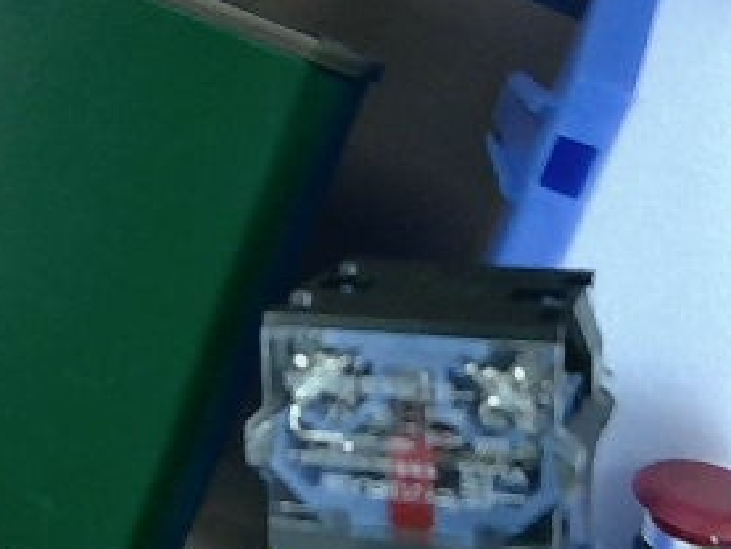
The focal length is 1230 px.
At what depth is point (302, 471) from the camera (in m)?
0.148

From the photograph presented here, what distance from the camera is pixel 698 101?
329mm

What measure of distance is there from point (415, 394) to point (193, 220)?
0.167 metres

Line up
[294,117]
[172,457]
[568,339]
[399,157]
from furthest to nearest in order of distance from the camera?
[399,157] > [172,457] > [294,117] > [568,339]

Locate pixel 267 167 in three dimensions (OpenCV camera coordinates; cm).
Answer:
(-2.4, -2.6, 29.6)

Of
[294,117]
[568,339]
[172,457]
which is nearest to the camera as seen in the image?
[568,339]

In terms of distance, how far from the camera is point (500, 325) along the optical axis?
5.50 inches

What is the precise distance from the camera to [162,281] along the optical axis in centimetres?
30.4

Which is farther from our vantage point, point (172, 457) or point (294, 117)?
point (172, 457)

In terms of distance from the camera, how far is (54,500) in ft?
1.047

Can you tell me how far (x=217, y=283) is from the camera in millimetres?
304

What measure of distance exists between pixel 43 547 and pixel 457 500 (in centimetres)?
20.9

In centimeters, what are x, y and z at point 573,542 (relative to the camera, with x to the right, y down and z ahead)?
(2.4, 3.1, 14.3)

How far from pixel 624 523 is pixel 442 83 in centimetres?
13.8

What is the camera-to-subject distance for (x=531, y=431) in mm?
138

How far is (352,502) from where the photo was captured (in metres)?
0.146

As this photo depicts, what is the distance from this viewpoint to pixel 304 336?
5.76 inches

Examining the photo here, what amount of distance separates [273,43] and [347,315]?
15.7 cm

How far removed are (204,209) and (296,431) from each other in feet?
0.520

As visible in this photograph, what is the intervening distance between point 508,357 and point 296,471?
30 mm

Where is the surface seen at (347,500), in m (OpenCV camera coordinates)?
(-0.002, 0.027, 0.146)

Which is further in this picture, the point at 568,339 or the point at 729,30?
the point at 729,30
